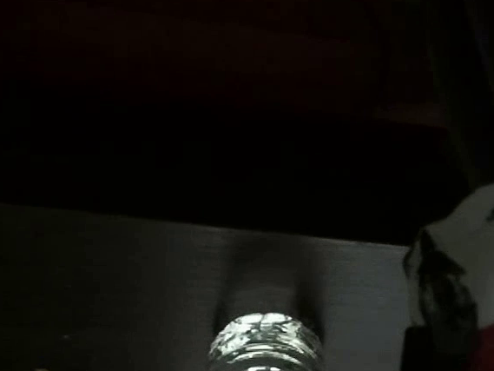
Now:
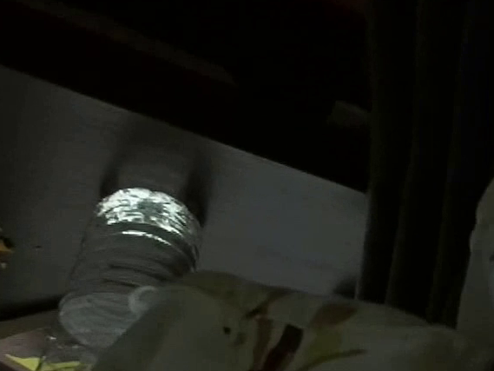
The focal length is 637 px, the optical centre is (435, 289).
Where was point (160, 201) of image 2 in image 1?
[273, 322]
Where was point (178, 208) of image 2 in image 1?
[294, 327]
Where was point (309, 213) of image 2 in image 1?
hidden
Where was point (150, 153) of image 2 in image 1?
[254, 271]
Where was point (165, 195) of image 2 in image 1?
[277, 315]
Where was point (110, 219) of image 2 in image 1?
[226, 356]
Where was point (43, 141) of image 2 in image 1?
[150, 287]
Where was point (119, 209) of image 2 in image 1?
[233, 342]
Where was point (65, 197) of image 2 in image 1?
[181, 346]
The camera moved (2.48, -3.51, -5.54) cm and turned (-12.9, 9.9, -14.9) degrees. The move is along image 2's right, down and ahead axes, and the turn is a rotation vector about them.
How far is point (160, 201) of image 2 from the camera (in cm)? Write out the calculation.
Match in image 1: (273, 322)
Lens distortion: small
With the camera's turn undone = (273, 322) rotated by (12.9, -9.9, 14.9) degrees = (161, 114)
Parallax in y = 114 - 201 = -87 px
Pixels from centre = 114 - 289 = -175 px
Depth = (focal length * move down - pixels from centre * move ahead) / parallax = (637 * (-3.51) - (-175) * (-5.54)) / (-87) = (-2235.87 - 969.5) / (-87) = -3205.37 / (-87) = 36.8 cm
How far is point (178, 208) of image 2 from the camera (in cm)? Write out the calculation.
Match in image 1: (294, 327)
Lens distortion: small
With the camera's turn undone = (294, 327) rotated by (12.9, -9.9, 14.9) degrees = (183, 126)
Parallax in y = 126 - 208 = -82 px
Pixels from centre = 126 - 289 = -163 px
Depth = (focal length * move down - pixels from centre * move ahead) / parallax = (637 * (-3.51) - (-163) * (-5.54)) / (-82) = (-2235.87 - 903.02) / (-82) = -3138.89 / (-82) = 38.3 cm
